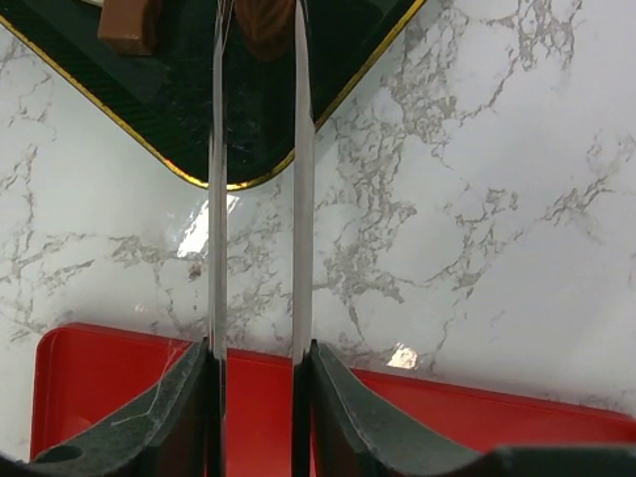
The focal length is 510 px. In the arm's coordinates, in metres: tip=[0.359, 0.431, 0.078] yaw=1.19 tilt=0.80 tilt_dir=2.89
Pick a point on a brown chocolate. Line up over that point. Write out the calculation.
Brown chocolate: at (131, 8)
Going straight down, the gripper lands at: (279, 323)
Gap right in the picture ≈ -0.050 m
Gap up in the picture ≈ 0.116 m
Picture right, in the arm's axes = (cos(yaw), sin(yaw)) = (cos(1.19), sin(1.19)) = (0.372, 0.928)
Picture up, in the arm's axes = (-sin(yaw), cos(yaw)) = (-0.928, 0.372)
Move = gap right × picture right + gap up × picture up = -0.050 × (0.372, 0.928) + 0.116 × (-0.928, 0.372) = (-0.126, -0.003) m
Target = tip + move = (0.359, 0.431) + (-0.126, -0.003) = (0.233, 0.428) m
Distance to move = √((-0.126)² + (-0.003)²) = 0.126 m
Lined up already (within 0.02 m)? 0.126 ≥ 0.02, so no
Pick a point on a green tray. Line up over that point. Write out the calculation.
Green tray: at (158, 96)
Going straight down, the gripper lands at: (279, 323)
Gap right in the picture ≈ -0.048 m
Gap up in the picture ≈ 0.092 m
Picture right, in the arm's axes = (cos(yaw), sin(yaw)) = (cos(1.19), sin(1.19)) = (0.372, 0.928)
Picture up, in the arm's axes = (-sin(yaw), cos(yaw)) = (-0.928, 0.372)
Move = gap right × picture right + gap up × picture up = -0.048 × (0.372, 0.928) + 0.092 × (-0.928, 0.372) = (-0.103, -0.010) m
Target = tip + move = (0.359, 0.431) + (-0.103, -0.010) = (0.256, 0.421) m
Distance to move = √((-0.103)² + (-0.010)²) = 0.103 m
Lined up already (within 0.02 m)? 0.103 ≥ 0.02, so no
